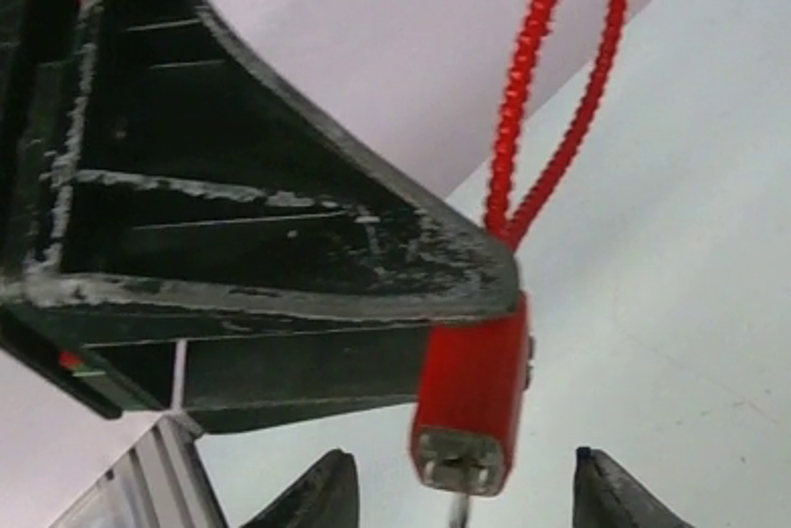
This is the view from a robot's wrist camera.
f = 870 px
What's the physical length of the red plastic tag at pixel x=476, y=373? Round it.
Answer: approximately 3 cm
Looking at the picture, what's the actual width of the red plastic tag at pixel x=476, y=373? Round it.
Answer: approximately 2 cm
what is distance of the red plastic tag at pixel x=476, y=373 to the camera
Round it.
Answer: approximately 15 cm
